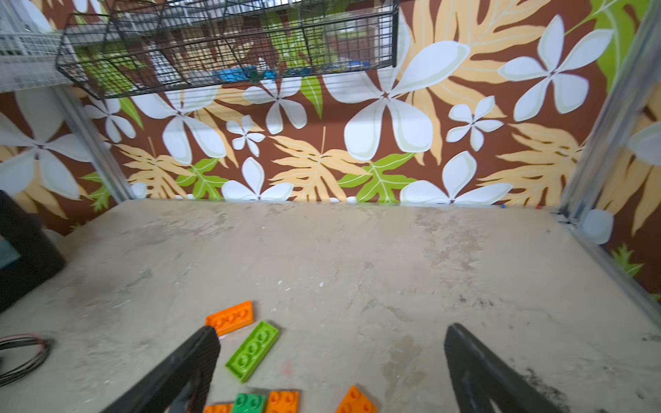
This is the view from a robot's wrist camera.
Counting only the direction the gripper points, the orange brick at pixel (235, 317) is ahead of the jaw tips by 16.8 cm.
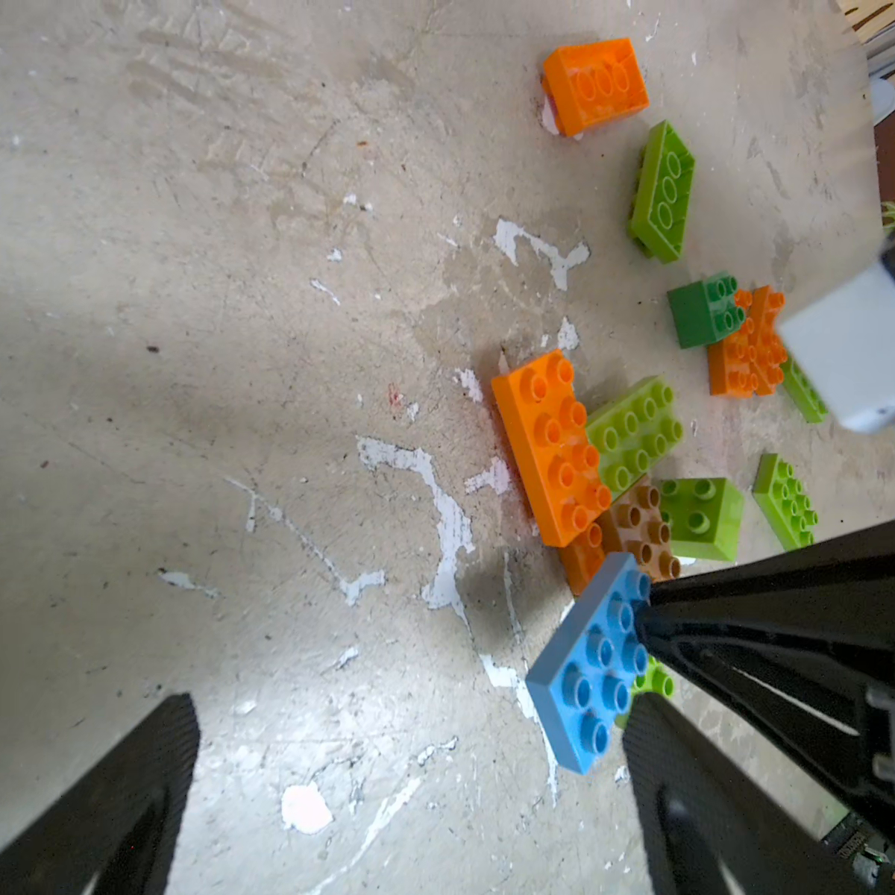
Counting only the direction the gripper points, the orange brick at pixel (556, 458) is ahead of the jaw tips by 10.0 cm.
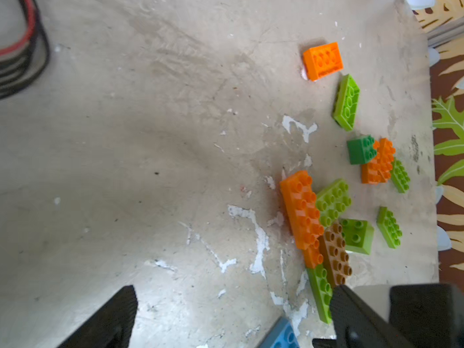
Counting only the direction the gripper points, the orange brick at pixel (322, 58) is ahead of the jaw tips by 22.4 cm.
